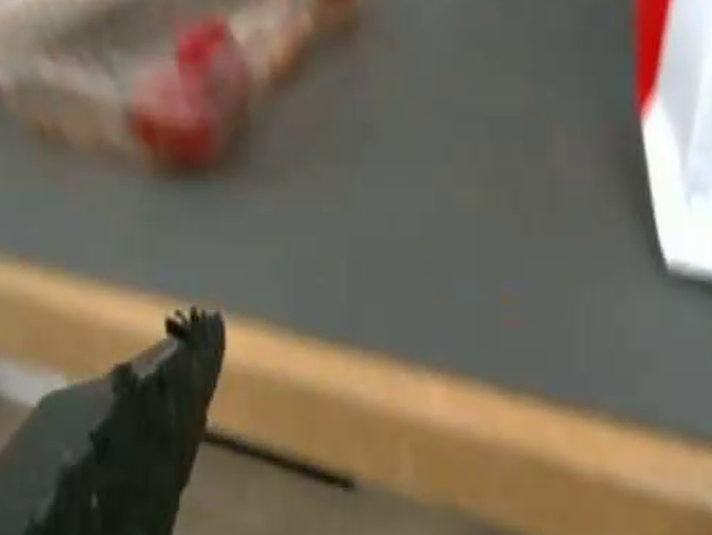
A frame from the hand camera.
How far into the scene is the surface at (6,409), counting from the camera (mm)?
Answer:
Somewhere near 1447 millimeters.
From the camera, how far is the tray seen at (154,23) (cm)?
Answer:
It's about 35.3 centimeters away.
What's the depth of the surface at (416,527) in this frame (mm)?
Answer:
The camera is 1210 millimeters from the surface at (416,527).
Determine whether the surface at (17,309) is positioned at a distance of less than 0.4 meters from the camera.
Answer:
yes
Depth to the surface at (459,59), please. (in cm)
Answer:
Its depth is about 34.4 centimeters.
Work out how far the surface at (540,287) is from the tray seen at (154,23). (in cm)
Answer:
Around 22.5 centimeters, point to point.
